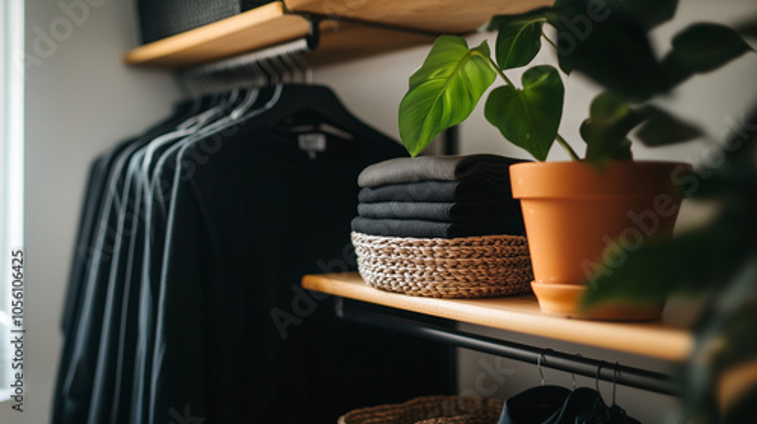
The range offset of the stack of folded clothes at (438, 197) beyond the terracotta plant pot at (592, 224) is 0.20 m.
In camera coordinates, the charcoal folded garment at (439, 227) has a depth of 1.28 m.
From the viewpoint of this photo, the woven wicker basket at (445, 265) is 1.26 m away.
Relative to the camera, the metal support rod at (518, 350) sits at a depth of 1.31 m.
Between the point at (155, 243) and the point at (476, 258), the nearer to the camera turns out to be the point at (476, 258).
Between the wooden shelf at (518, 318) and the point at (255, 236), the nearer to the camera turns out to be the wooden shelf at (518, 318).
